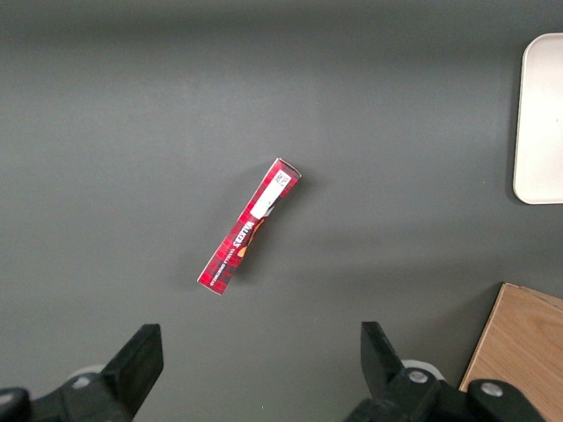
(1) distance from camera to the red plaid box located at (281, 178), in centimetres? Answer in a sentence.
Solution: The red plaid box located at (281, 178) lies at roughly 46.8 cm from the camera.
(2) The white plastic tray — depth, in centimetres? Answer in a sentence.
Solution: The distance between the lens and the white plastic tray is 55.3 cm.
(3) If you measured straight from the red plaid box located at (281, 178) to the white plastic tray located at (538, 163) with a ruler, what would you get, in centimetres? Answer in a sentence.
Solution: In the real scene, the red plaid box located at (281, 178) and the white plastic tray located at (538, 163) are separated by 43.0 cm, point to point.
